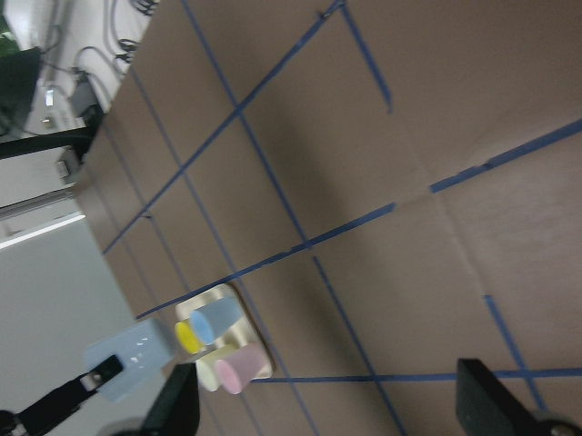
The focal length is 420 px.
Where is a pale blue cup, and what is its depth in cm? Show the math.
Pixel: (211, 320)
Opposite edges: (194, 332), (238, 303)
Span in pixels = √((238 - 194)² + (332 - 303)²) = 53 px
True span ≈ 9.2 cm
Depth = focal length · true span / span in pixels = 420 · 9.2 / 53 = 72.9 cm
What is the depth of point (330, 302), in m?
0.630
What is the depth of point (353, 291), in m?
0.593
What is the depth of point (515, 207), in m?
0.416
